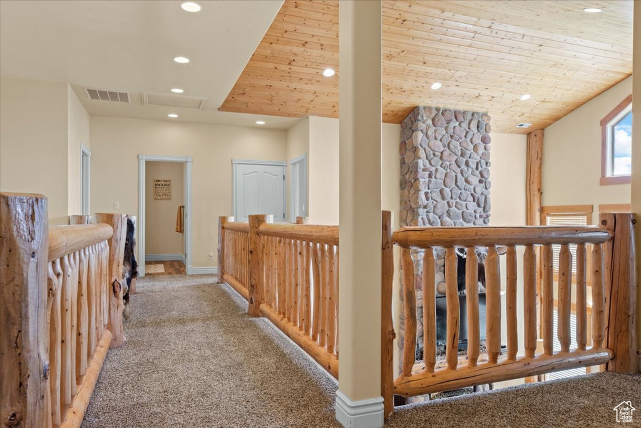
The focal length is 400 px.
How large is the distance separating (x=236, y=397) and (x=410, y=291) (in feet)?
3.25

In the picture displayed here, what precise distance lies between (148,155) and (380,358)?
6007mm

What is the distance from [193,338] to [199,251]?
13.5 ft

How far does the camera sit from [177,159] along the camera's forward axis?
6.76 meters

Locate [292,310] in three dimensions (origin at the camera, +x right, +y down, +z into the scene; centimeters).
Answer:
(-19, 65, 270)

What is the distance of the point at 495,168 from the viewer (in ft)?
25.3

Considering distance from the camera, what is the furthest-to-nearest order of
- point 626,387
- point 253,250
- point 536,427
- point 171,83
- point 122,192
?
1. point 122,192
2. point 171,83
3. point 253,250
4. point 626,387
5. point 536,427

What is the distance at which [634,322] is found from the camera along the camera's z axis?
7.50 ft

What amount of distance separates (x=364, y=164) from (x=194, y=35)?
8.99 feet

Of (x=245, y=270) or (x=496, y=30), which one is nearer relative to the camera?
(x=245, y=270)

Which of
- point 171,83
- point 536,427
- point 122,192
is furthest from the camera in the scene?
point 122,192

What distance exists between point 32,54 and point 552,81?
273 inches

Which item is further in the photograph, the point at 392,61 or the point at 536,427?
the point at 392,61

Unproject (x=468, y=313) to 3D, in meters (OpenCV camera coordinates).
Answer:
(0.76, 0.51, 2.05)

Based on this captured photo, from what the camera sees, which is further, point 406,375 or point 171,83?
point 171,83

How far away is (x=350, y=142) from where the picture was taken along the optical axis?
1.68m

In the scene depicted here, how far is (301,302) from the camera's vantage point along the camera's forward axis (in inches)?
99.6

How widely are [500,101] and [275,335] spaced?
5.77 meters

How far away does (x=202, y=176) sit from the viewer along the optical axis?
6887 mm

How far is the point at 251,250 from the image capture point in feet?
11.9

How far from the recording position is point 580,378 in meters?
2.21

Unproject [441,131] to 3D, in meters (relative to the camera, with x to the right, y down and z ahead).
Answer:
(2.05, -1.40, 6.78)

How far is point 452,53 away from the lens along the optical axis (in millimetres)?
5395
